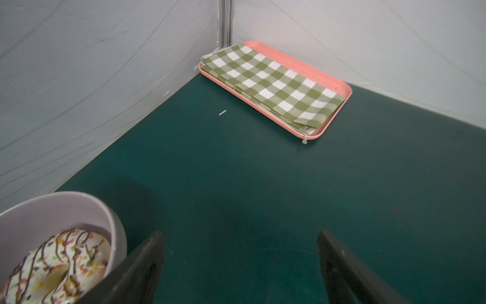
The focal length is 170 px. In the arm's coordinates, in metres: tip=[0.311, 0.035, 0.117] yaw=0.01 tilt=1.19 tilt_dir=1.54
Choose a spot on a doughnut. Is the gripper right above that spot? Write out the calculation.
Doughnut: pixel (60, 261)
Going straight down, the gripper lands at: (231, 272)
Offset right in the image ≈ -0.143 m
Offset up in the image ≈ 0.002 m
Image right, in the arm's axes = (cos(yaw), sin(yaw)) = (cos(0.01), sin(0.01)) = (1.000, 0.010)
Image up, in the arm's axes = (-sin(yaw), cos(yaw)) = (-0.010, 1.000)
Move = offset right × image right + offset up × image up = -0.143 × (1.000, 0.010) + 0.002 × (-0.010, 1.000) = (-0.143, 0.001) m
Target = tip + move = (0.311, 0.035) + (-0.143, 0.001) = (0.168, 0.036) m
Length of the move = √((-0.143)² + 0.001²) = 0.143 m
Lined up (within 0.02 m)? 0.143 ≥ 0.02, so no
